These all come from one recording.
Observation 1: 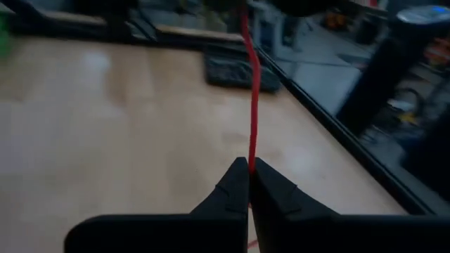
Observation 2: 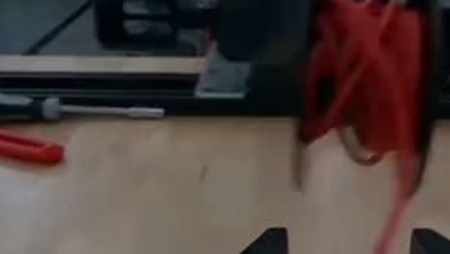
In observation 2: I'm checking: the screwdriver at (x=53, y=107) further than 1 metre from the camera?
no
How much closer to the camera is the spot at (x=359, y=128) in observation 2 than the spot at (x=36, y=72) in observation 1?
0.24 metres
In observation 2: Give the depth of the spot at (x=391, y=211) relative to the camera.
0.38 metres
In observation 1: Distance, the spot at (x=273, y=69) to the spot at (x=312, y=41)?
4.44 metres
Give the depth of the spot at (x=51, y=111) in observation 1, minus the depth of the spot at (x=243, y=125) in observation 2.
-0.21 metres
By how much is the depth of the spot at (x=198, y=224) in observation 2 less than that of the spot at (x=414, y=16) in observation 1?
0.33 metres
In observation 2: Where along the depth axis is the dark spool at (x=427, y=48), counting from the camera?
0.12 metres
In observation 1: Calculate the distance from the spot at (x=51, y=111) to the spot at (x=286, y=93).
0.43 metres
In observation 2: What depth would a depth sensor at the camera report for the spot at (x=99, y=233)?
0.37 metres
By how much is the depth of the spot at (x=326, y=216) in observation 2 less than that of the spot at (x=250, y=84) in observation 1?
0.10 metres
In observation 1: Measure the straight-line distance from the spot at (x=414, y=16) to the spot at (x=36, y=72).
0.99 metres
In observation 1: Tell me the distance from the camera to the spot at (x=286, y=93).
0.51 metres
